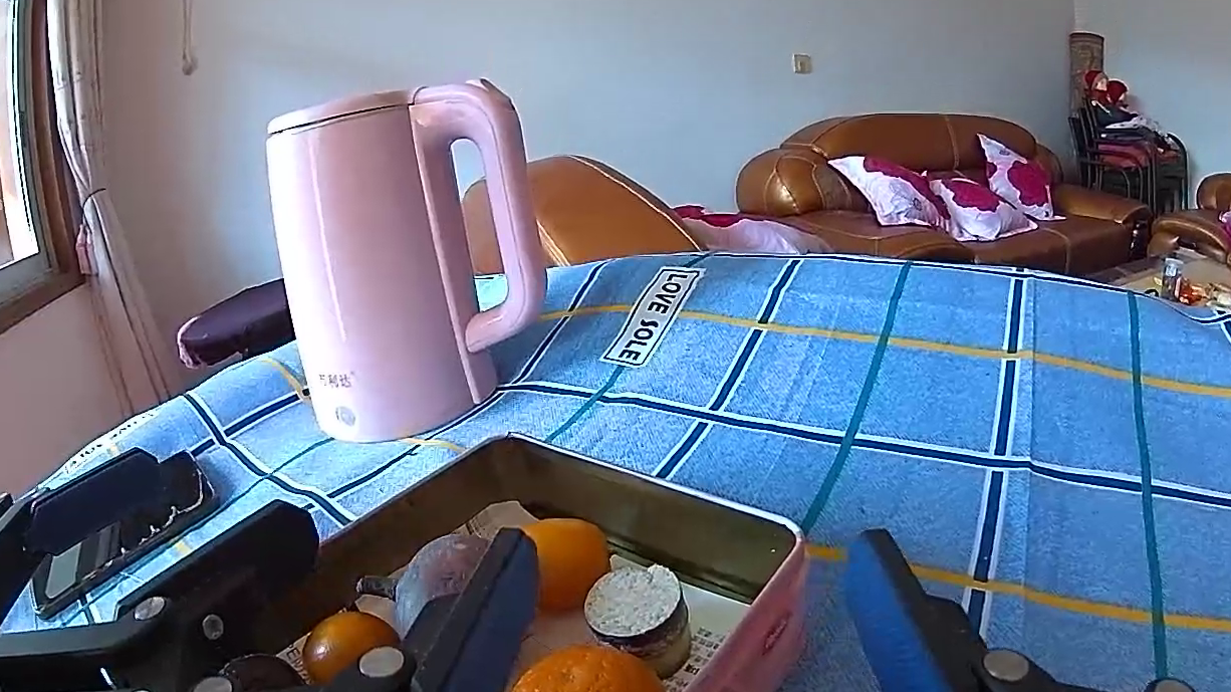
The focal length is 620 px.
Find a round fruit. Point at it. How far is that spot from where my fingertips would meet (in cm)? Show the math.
Where the fingertips would meet: at (694, 549), depth ≈ 12.9 cm
Round fruit: at (572, 550), depth ≈ 21.2 cm
Ahead = object depth - fingertip depth = 21.2 - 12.9 = 8.3 cm
Right of the fingertips ≈ -4.3 cm
Down from the fingertips ≈ 2.5 cm
Total distance = √(ahead² + right² + down²) = √(8.3² + (-4.3)² + 2.5²) = 9.7 cm
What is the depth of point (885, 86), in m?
2.693
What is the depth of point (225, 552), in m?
0.092
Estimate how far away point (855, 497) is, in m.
0.267
